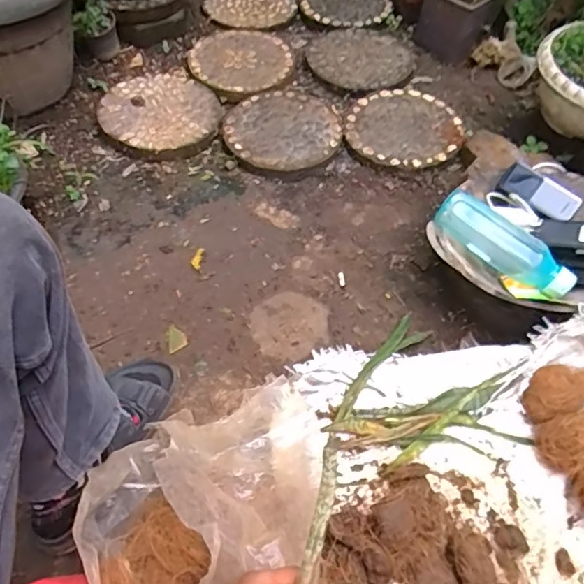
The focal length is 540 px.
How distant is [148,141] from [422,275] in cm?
59.1

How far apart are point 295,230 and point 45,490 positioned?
2.000 feet

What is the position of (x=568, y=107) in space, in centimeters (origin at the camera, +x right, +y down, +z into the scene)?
(49.4, -32.9, 97.3)

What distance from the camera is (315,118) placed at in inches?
44.69

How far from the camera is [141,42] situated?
1.23 metres

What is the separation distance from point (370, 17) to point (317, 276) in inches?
30.40

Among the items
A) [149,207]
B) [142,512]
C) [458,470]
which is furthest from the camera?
[149,207]

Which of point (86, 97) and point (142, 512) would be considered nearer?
point (142, 512)

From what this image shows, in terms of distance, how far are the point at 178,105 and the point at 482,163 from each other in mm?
626

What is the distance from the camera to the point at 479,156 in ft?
3.42

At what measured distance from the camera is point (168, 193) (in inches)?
40.62

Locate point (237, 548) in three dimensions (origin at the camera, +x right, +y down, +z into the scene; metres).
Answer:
(-0.051, 0.236, 0.494)

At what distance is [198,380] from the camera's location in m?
0.81

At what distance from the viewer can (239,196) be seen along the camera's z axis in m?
1.04

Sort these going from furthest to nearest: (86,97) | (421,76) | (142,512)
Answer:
1. (421,76)
2. (86,97)
3. (142,512)

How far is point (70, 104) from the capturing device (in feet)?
3.68

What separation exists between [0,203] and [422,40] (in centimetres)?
123.4

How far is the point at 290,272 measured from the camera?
950 millimetres

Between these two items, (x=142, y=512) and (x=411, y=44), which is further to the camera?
(x=411, y=44)

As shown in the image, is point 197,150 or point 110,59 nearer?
point 197,150

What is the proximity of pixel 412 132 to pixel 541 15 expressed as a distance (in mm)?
557

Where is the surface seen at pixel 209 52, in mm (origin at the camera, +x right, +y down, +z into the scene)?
(-189, -553, 1237)

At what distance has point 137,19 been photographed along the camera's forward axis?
3.913 feet
